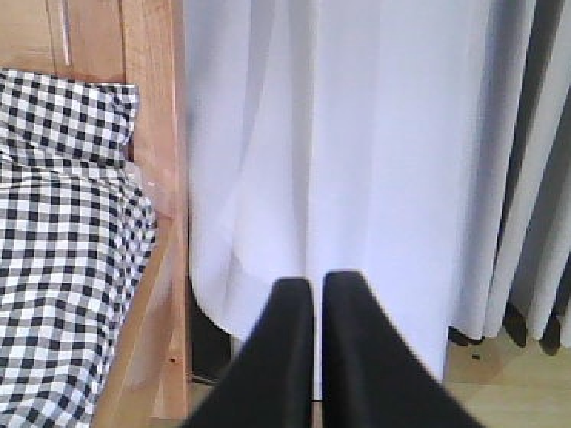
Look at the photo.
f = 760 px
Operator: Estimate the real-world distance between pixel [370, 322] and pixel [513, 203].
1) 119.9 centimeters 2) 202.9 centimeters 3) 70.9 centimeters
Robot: 1
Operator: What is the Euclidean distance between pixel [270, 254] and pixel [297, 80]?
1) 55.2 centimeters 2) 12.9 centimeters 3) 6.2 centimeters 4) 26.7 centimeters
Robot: 4
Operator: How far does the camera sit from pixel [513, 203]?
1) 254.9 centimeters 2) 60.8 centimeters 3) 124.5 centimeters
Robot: 3
